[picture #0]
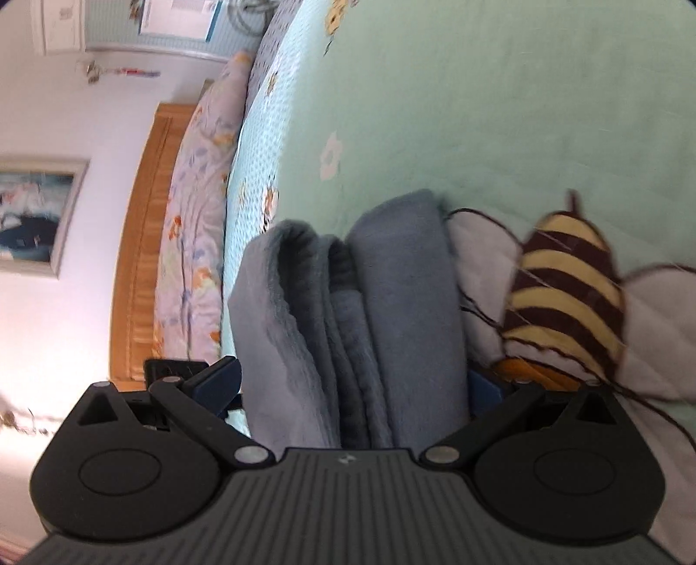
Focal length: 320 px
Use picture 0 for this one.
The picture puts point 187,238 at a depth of 1.039 m.
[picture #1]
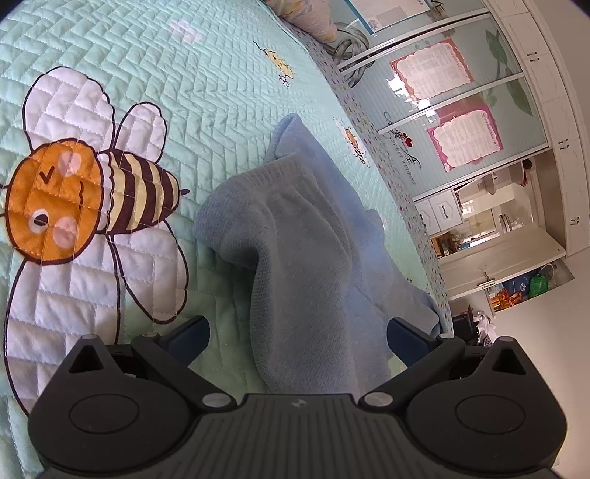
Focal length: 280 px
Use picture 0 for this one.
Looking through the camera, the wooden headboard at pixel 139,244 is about 1.385 m away.
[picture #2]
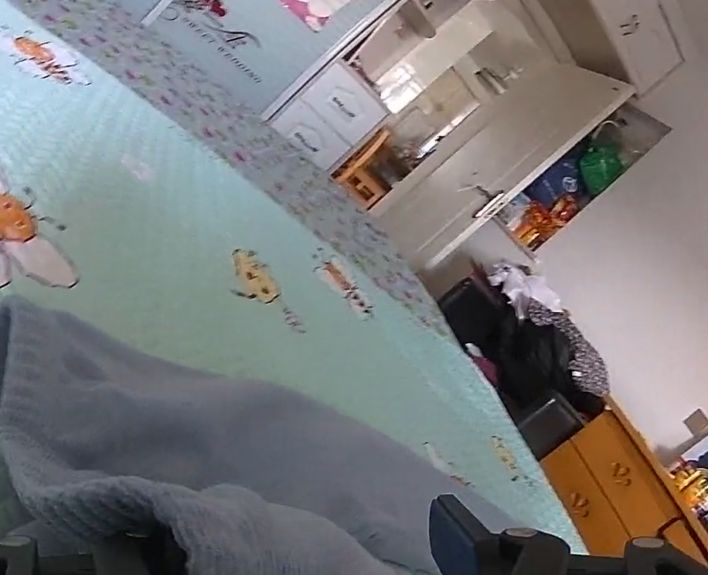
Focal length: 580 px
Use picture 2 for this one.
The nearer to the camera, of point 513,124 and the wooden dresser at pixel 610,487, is the wooden dresser at pixel 610,487.
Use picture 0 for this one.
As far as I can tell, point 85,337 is 1.254 m from the camera.
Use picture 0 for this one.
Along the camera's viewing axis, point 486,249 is 0.147 m out.
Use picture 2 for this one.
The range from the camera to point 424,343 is 1.087 m.
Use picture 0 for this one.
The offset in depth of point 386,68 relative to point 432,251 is 0.099 m.
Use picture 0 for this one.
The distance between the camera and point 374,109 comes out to 0.256 m.
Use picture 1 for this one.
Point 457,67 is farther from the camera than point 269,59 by 1.236 m.
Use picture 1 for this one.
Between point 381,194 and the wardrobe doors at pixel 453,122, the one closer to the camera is point 381,194.
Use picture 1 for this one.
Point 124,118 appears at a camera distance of 0.135 m.
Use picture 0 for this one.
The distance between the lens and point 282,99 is 0.591 m.
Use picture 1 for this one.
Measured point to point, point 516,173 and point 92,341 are 3.205 m apart.
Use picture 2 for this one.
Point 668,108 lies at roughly 2.818 m from the camera.
